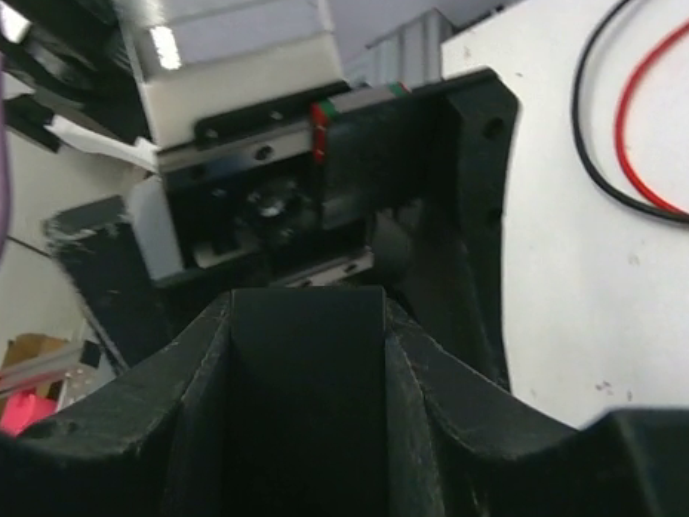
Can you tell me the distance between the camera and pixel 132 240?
0.539ft

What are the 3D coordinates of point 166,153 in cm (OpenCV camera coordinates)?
(-5.0, -2.9, 17.7)

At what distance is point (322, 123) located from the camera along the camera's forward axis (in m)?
0.18

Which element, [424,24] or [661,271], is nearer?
[661,271]

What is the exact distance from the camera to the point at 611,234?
43.1cm

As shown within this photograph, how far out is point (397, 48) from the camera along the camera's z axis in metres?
0.68

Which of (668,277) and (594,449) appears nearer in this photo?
(594,449)

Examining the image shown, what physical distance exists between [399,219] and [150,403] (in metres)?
0.16

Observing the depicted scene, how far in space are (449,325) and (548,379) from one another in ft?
0.71

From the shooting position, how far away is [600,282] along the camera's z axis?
42.1 centimetres

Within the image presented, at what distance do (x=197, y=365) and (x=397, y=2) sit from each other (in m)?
0.63

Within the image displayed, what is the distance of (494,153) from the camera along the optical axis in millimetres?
199

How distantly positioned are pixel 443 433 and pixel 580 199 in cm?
41.7

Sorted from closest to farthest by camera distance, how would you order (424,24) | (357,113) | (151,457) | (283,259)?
1. (151,457)
2. (357,113)
3. (283,259)
4. (424,24)

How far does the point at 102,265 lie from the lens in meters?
0.16

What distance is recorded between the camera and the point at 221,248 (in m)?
0.20

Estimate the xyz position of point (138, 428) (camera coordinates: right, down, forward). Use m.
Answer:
(-0.023, 0.019, 0.073)

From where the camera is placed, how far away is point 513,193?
499 millimetres

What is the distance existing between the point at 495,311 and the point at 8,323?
2.31 meters

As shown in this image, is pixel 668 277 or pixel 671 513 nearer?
pixel 671 513

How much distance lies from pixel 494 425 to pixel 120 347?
13.1cm

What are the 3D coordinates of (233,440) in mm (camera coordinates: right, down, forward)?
(-19, 30, 108)

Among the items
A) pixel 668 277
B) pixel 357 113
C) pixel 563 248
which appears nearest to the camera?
pixel 357 113
